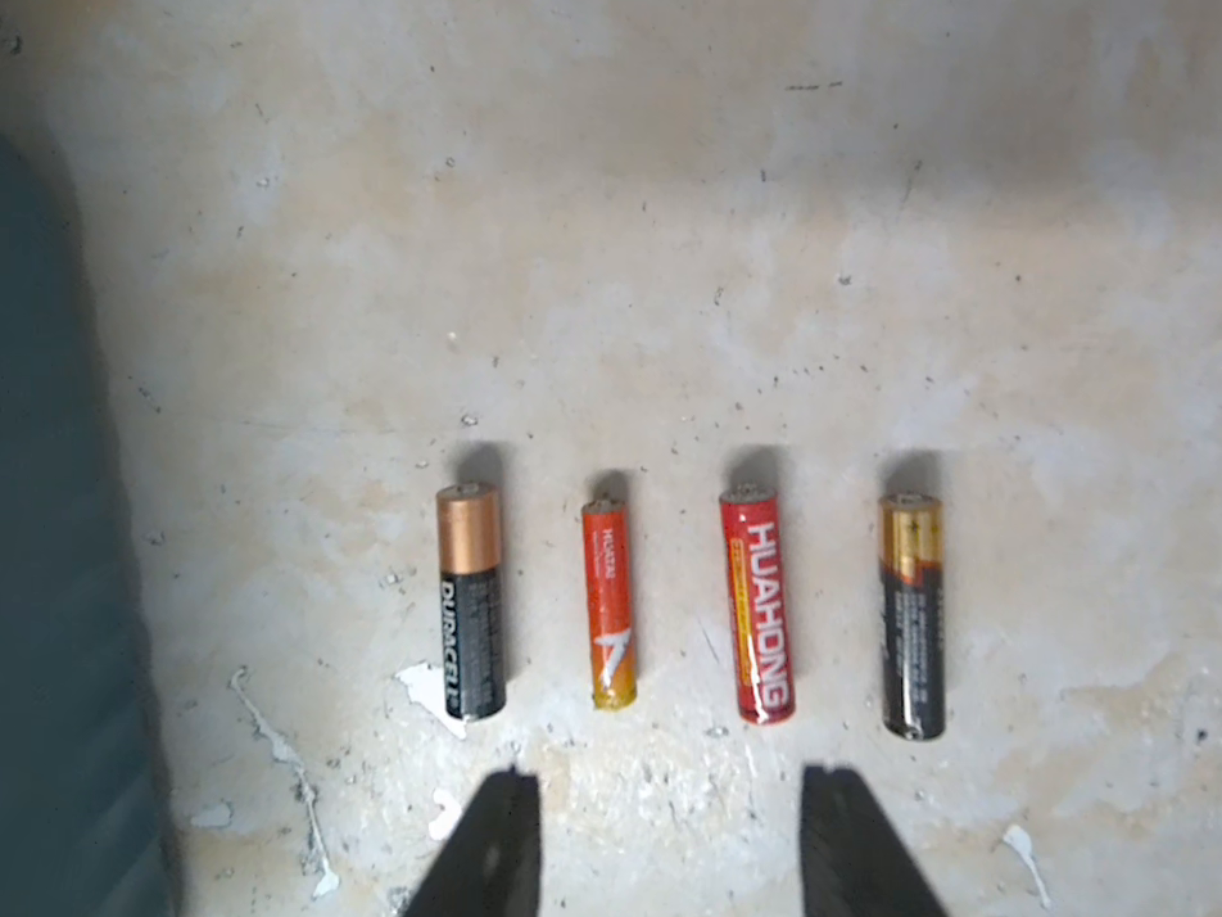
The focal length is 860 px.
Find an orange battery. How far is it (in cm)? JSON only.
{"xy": [601, 519], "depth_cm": 19.4}
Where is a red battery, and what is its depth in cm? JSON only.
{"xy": [755, 567], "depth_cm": 18.8}
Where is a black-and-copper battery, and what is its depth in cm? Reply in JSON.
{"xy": [909, 514], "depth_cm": 18.8}
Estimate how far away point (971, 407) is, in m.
0.197
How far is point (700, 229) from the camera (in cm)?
19.7
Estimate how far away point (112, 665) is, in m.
0.191
